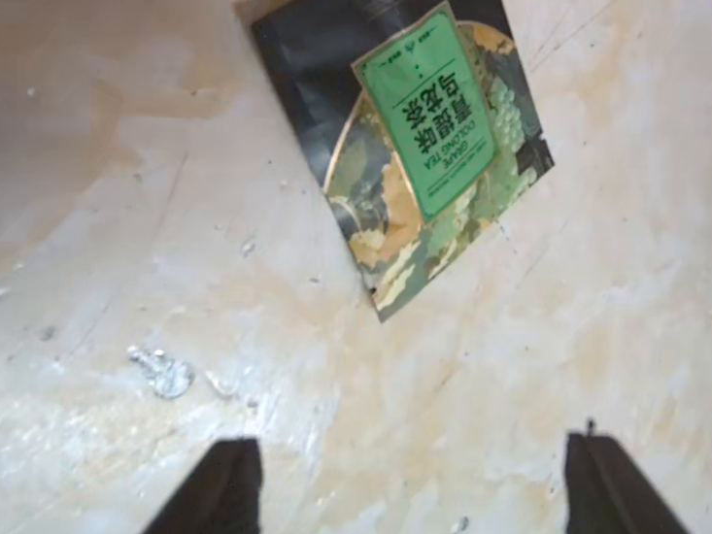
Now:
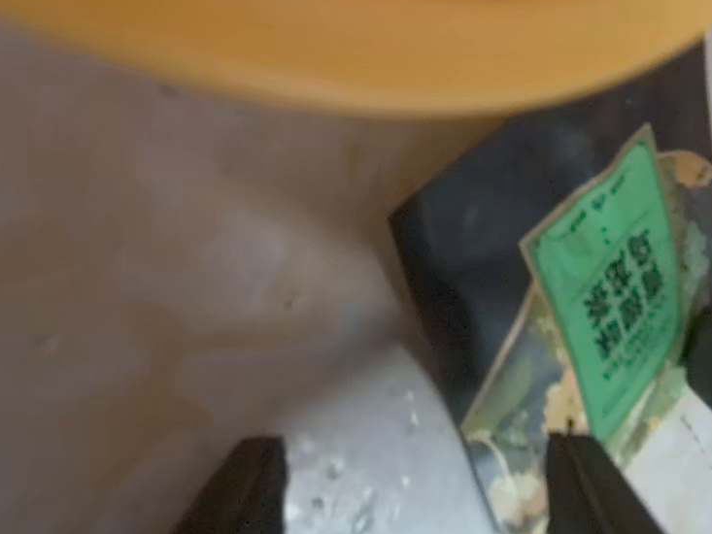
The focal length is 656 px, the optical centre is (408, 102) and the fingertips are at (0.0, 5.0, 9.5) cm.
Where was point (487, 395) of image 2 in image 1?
[336, 167]
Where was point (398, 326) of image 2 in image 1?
[270, 114]
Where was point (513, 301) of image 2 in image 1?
[345, 100]
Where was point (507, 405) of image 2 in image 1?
[353, 177]
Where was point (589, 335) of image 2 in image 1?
[409, 133]
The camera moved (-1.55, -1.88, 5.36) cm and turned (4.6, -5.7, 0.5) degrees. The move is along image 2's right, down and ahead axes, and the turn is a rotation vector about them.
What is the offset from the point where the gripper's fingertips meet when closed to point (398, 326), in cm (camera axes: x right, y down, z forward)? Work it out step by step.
In image 1: (270, 114)
Lens distortion: small, but non-square pixels can throw off triangulation
Depth by eye: about 11.1 cm
Right of the camera: about -0.2 cm
Down from the camera: about 3.6 cm
From the fingertips = (right, down, depth) - fingertips = (-0.2, 3.6, 11.1) - (0.0, 5.0, 9.5) = (-0.2, -1.4, 1.6) cm
If I closed now, would that point be between the fingertips? no
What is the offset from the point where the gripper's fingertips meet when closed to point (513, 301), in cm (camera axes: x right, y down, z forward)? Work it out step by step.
In image 1: (345, 100)
Lens distortion: small, but non-square pixels can throw off triangulation
Depth by eye: about 11.9 cm
Right of the camera: about 1.9 cm
Down from the camera: about 3.4 cm
From the fingertips = (right, down, depth) - fingertips = (1.9, 3.4, 11.9) - (0.0, 5.0, 9.5) = (1.9, -1.6, 2.4) cm
If I closed now, would that point be between the fingertips? no
